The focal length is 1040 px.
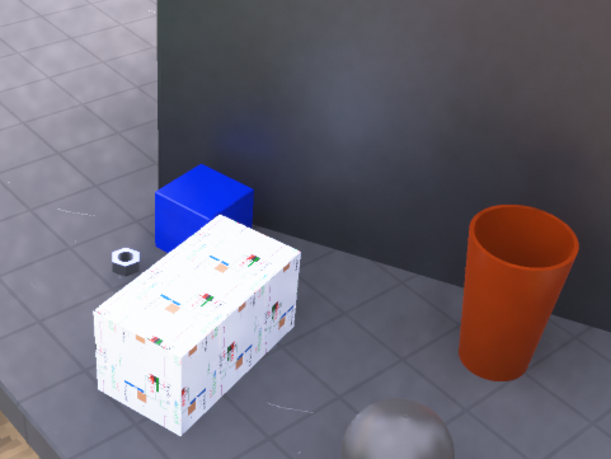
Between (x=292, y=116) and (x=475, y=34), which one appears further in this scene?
(x=292, y=116)

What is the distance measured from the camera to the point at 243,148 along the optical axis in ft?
2.618

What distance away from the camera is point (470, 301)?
2.251 feet

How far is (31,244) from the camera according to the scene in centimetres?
79.3

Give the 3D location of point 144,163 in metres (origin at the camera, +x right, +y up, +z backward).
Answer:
(-0.138, 0.056, -0.894)

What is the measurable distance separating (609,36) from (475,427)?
26.2cm

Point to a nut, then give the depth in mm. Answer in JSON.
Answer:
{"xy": [126, 262], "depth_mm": 769}

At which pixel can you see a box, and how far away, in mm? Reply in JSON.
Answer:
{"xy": [196, 322], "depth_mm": 635}

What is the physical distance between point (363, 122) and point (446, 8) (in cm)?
10.9

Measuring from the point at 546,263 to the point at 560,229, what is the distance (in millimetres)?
29

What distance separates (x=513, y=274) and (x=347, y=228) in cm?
18.7

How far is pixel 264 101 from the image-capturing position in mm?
767

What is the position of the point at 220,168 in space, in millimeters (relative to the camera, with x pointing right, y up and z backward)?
(-67, 48, -817)

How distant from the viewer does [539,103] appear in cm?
68.6

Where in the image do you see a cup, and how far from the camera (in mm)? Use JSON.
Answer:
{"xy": [511, 291], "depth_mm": 655}

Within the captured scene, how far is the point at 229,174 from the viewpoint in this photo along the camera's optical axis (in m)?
0.817

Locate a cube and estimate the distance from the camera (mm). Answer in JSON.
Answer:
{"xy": [198, 205], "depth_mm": 762}

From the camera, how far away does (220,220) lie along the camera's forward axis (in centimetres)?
72.1

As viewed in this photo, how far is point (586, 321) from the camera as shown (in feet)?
2.512
